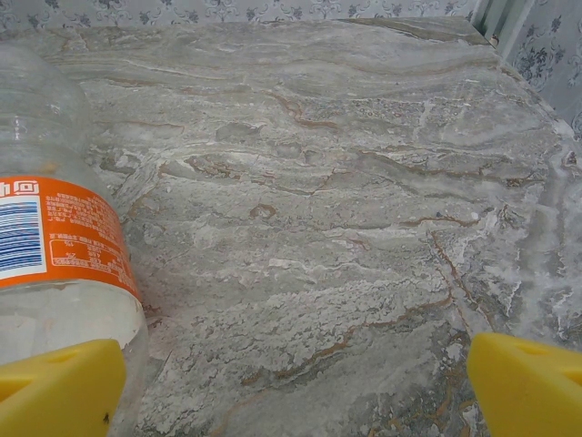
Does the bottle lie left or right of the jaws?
Left
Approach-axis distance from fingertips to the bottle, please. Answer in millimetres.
Around 21 millimeters
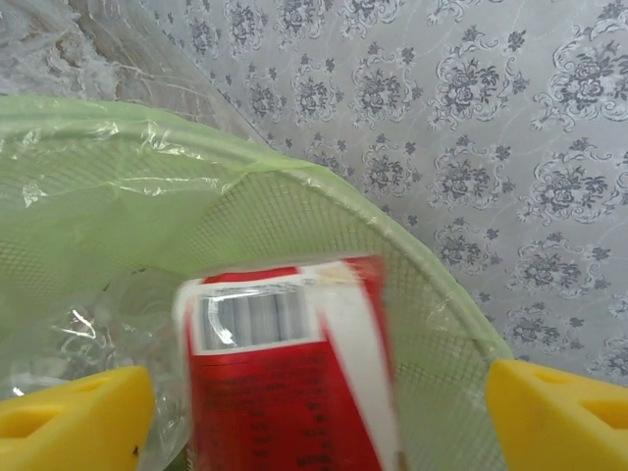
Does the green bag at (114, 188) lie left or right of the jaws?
Left
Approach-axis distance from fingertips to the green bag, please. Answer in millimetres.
Around 52 millimeters
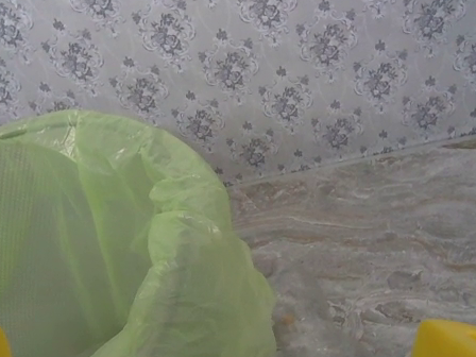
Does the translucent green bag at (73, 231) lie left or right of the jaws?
Left
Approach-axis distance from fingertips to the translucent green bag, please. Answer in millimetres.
Around 205 millimeters
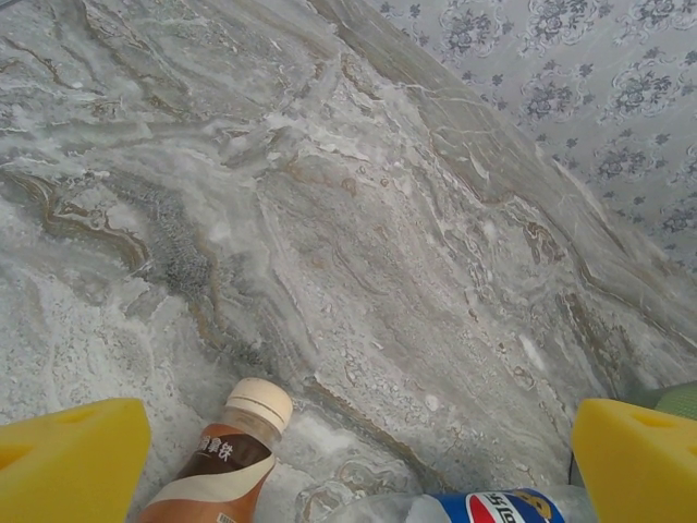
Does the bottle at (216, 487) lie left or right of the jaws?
Left
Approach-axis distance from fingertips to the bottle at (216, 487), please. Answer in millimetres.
Around 48 millimeters
